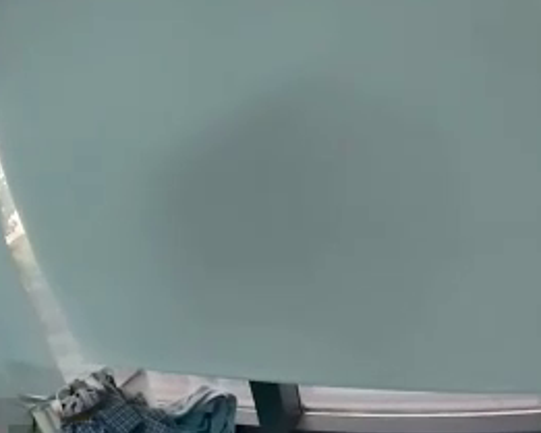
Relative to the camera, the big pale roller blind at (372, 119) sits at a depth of 53 cm.
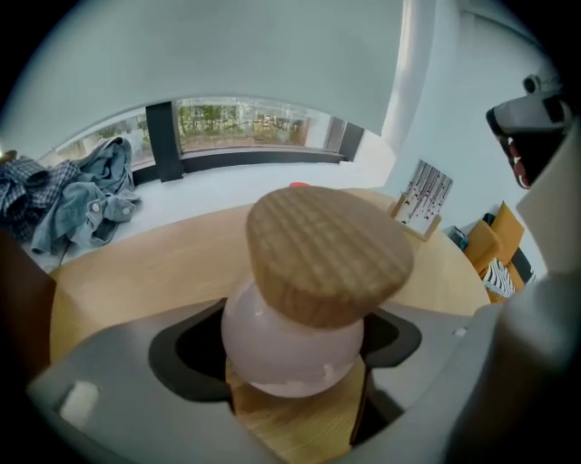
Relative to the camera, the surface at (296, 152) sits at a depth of 60 cm.
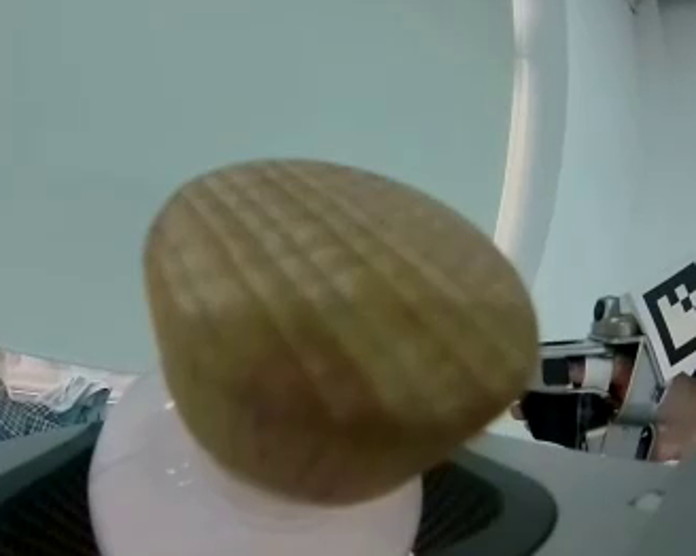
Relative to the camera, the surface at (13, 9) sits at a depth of 28 cm.
